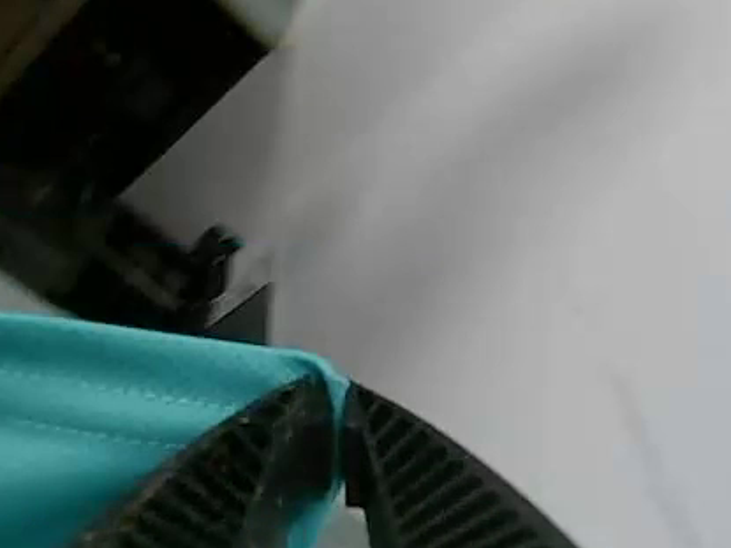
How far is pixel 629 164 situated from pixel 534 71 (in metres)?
0.243

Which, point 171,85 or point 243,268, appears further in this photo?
point 171,85

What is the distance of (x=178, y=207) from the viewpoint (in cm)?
165.7

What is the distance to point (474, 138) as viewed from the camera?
99.8cm

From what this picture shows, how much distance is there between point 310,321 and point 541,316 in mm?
424

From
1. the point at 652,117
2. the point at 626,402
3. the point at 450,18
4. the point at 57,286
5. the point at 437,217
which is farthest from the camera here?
the point at 57,286

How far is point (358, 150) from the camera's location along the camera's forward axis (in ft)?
4.037

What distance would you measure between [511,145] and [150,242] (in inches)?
37.00

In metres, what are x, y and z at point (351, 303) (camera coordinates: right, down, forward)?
(-0.019, 0.040, 1.056)

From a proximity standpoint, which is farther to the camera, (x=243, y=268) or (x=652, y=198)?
(x=243, y=268)

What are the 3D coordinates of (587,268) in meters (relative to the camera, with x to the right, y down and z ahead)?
(0.210, -0.005, 0.753)

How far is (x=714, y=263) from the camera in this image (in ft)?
2.116

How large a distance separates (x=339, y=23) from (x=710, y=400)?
1073 mm

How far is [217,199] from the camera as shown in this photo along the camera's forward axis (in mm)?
1623

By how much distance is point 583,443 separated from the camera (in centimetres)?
66.9

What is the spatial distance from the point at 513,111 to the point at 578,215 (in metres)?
0.217

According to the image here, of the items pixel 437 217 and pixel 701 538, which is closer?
pixel 701 538

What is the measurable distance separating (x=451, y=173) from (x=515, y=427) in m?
0.380

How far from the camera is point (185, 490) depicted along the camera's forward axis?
103mm

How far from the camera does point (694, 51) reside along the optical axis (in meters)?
0.768

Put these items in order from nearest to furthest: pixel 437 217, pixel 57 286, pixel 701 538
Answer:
pixel 701 538 < pixel 437 217 < pixel 57 286

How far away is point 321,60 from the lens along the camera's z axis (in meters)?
1.454

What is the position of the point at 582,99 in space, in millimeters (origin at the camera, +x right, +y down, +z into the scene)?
(236, -190, 866)
